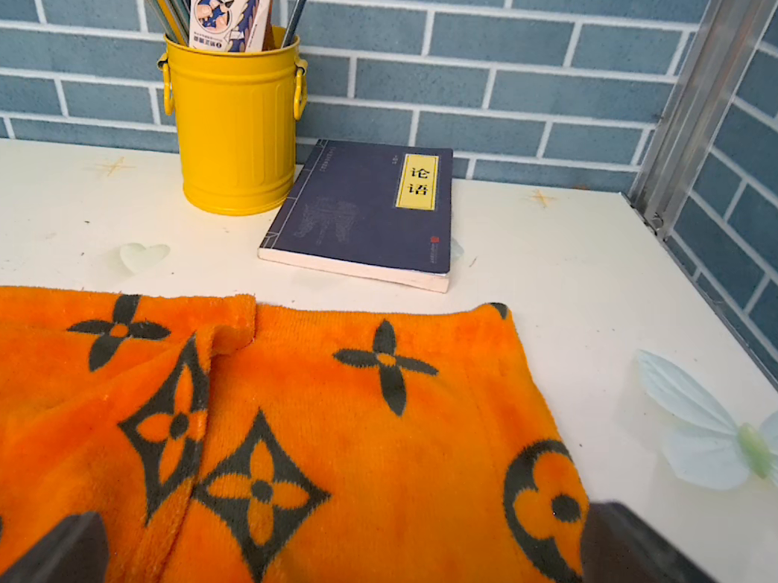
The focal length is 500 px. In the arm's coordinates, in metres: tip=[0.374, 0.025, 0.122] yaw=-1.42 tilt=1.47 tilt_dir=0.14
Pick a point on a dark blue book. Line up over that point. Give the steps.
Dark blue book: at (364, 217)
Where the gripper would land: below the image
Error right in the image ≈ 0.033 m
Error up in the image ≈ 0.282 m
Image right, in the arm's axes = (cos(yaw), sin(yaw)) = (cos(-1.42), sin(-1.42)) = (0.150, -0.989)
Image up, in the arm's axes = (-sin(yaw), cos(yaw)) = (0.989, 0.150)
Move = error right * image right + error up * image up = 0.033 * (0.150, -0.989) + 0.282 * (0.989, 0.150) = (0.284, 0.010) m
Goal = tip + move = (0.374, 0.025) + (0.284, 0.010) = (0.658, 0.035) m
Distance to move = sqrt(0.284^2 + 0.010^2) = 0.284 m
Already lined up (within 0.02 m)? 0.284 >= 0.02, so no
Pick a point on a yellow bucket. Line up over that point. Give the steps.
Yellow bucket: at (235, 99)
Where the gripper would land: below the image
Error right in the image ≈ -0.066 m
Error up in the image ≈ 0.294 m
Image right, in the arm's axes = (cos(yaw), sin(yaw)) = (cos(-1.42), sin(-1.42)) = (0.150, -0.989)
Image up, in the arm's axes = (-sin(yaw), cos(yaw)) = (0.989, 0.150)
Move = error right * image right + error up * image up = -0.066 * (0.150, -0.989) + 0.294 * (0.989, 0.150) = (0.281, 0.109) m
Goal = tip + move = (0.374, 0.025) + (0.281, 0.109) = (0.655, 0.134) m
Distance to move = sqrt(0.281^2 + 0.109^2) = 0.301 m
Already lined up (within 0.02 m)? 0.301 >= 0.02, so no
